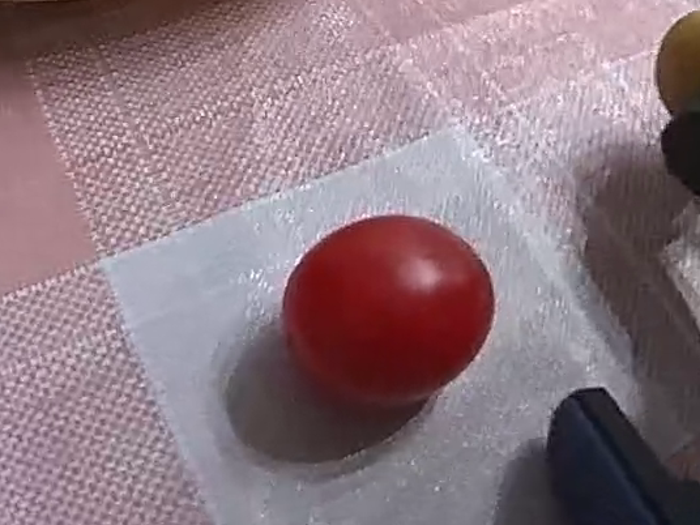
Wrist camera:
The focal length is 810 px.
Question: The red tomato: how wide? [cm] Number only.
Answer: 3.5

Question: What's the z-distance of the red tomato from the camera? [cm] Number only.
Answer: 11.8

